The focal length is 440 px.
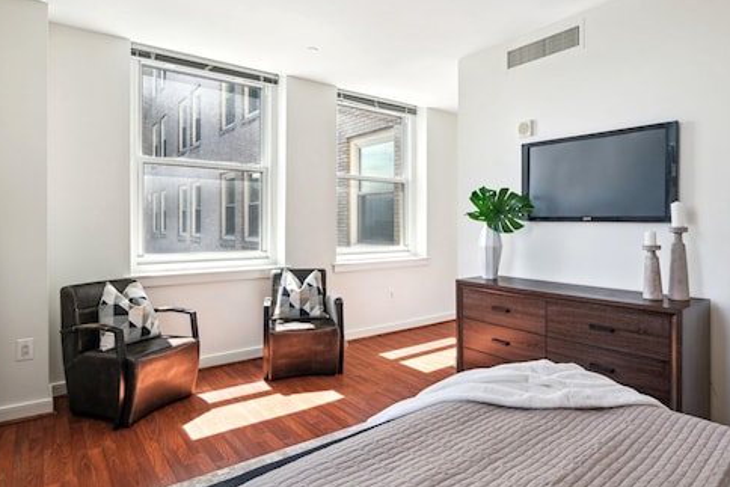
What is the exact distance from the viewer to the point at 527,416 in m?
1.43

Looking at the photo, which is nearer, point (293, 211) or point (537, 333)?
point (537, 333)

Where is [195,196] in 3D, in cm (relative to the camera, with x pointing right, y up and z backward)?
(-149, 42, -404)

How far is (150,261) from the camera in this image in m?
3.85

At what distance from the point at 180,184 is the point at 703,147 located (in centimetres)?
386

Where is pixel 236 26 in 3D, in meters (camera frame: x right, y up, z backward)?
(-0.92, 1.57, -3.23)

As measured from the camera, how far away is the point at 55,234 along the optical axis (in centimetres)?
331

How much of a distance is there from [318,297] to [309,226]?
867mm

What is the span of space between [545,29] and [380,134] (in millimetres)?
2371

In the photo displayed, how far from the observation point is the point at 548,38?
3.07m

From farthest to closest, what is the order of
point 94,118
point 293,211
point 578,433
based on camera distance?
point 293,211 > point 94,118 > point 578,433

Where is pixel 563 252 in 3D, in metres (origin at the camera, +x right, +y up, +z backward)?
(1.41, -0.06, -3.04)

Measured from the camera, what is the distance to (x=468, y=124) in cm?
367

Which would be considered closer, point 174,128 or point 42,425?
point 42,425

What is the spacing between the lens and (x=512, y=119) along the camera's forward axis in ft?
11.0

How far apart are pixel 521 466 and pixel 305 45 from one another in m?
3.33

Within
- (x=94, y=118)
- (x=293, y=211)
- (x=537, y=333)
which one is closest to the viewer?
(x=537, y=333)

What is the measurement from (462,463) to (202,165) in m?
3.54

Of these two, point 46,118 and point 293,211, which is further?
point 293,211

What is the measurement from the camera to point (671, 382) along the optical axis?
6.93 feet

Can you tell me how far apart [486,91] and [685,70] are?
1.43m

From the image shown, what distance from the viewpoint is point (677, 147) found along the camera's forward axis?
95.5 inches

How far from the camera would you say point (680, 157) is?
2.42 meters
